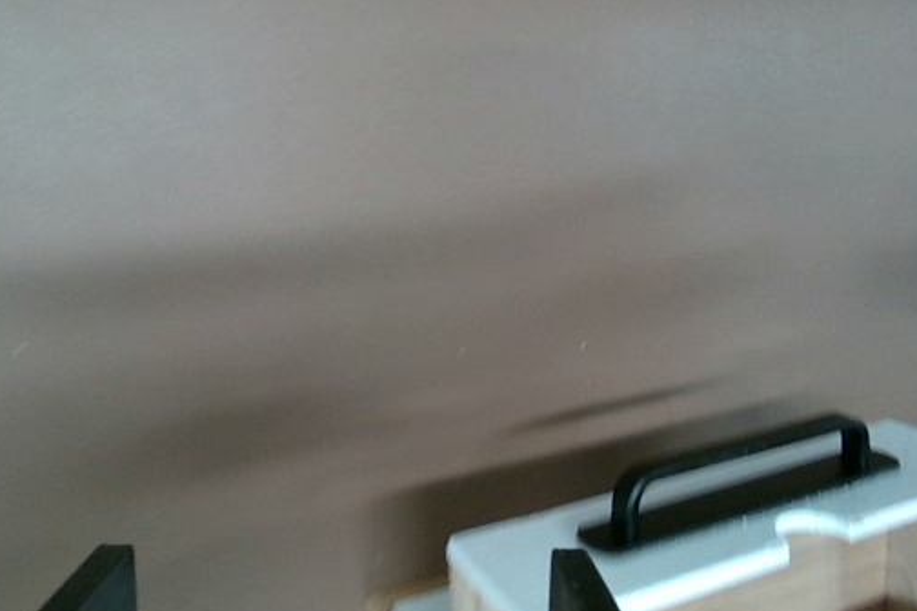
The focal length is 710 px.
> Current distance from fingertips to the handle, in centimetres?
about 21.7 cm
